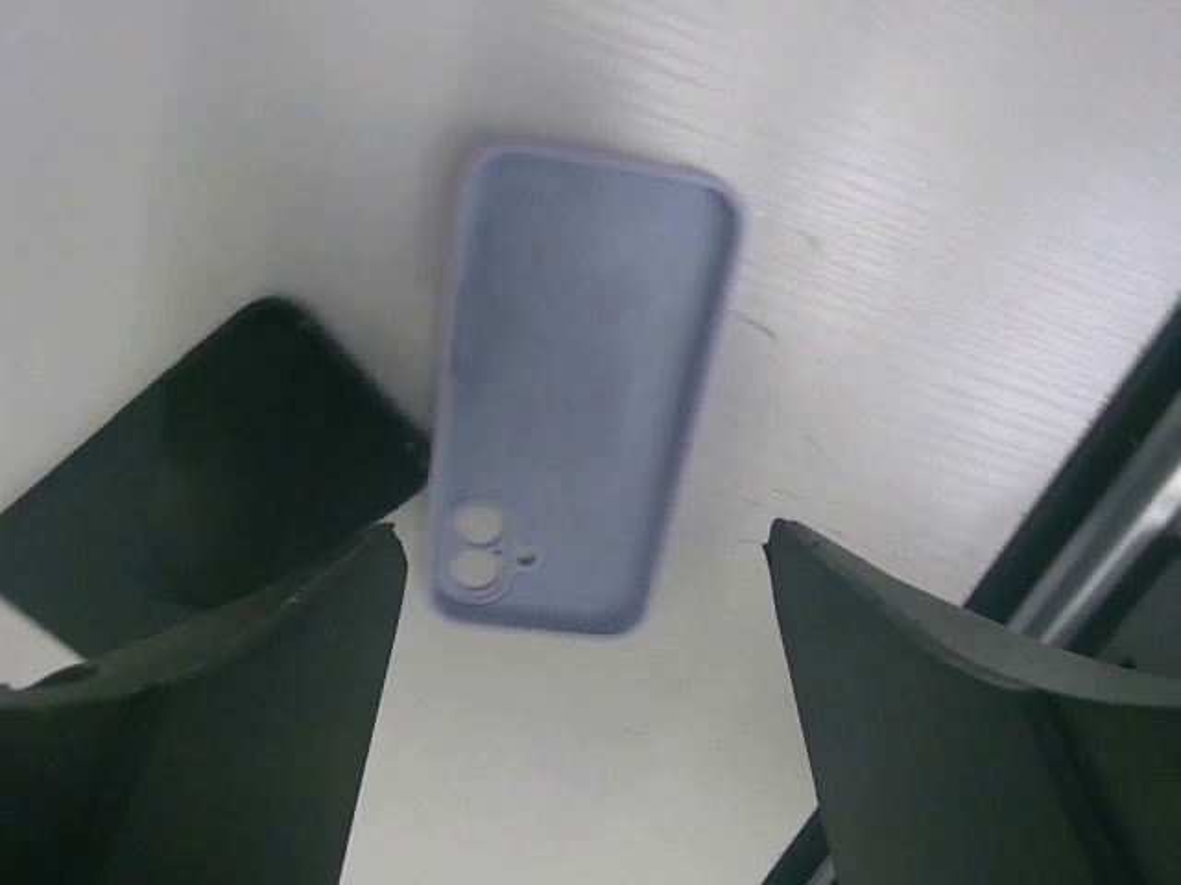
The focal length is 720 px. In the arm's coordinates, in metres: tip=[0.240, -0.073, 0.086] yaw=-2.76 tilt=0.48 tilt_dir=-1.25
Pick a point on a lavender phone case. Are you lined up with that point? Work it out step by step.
Lavender phone case: at (596, 259)
Spot straight below the gripper: (582, 418)
Error right in the image ≈ 0.004 m
Error up in the image ≈ 0.047 m
Image right, in the arm's axes = (cos(yaw), sin(yaw)) = (cos(-2.76), sin(-2.76)) = (-0.928, -0.372)
Image up, in the arm's axes = (-sin(yaw), cos(yaw)) = (0.372, -0.928)
Move = error right × image right + error up × image up = 0.004 × (-0.928, -0.372) + 0.047 × (0.372, -0.928) = (0.014, -0.045) m
Goal = tip + move = (0.240, -0.073) + (0.014, -0.045) = (0.254, -0.118) m
Distance to move = √(0.014² + (-0.045)²) = 0.047 m
Lined up (within 0.02 m)? 0.047 ≥ 0.02, so no
